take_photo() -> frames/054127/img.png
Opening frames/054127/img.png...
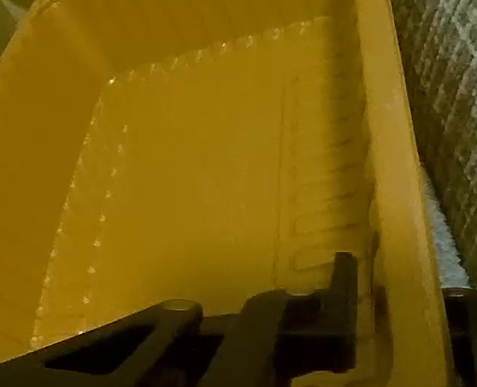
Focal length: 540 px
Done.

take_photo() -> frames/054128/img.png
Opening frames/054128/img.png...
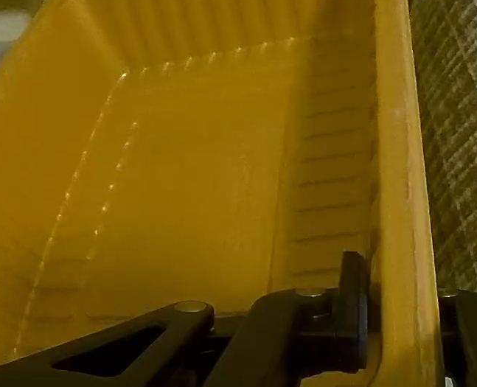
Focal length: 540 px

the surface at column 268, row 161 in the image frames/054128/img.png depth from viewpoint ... 22.1 centimetres
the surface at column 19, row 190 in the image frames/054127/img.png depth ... 23.4 centimetres
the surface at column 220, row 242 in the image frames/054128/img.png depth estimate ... 20.4 centimetres
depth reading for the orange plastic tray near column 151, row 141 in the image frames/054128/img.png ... 25.4 centimetres
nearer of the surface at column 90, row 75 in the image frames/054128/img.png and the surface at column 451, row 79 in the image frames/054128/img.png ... The surface at column 451, row 79 in the image frames/054128/img.png
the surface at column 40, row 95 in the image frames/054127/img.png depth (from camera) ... 25.8 centimetres
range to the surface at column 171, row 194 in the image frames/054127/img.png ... 23.4 centimetres
